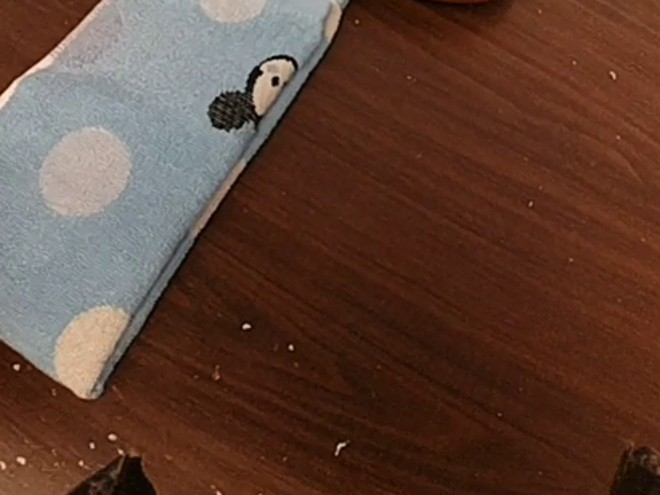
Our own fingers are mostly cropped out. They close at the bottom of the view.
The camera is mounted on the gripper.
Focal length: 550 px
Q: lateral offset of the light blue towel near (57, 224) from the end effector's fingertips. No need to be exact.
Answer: Left: 15 cm
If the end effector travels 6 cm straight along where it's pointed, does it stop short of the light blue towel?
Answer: Yes
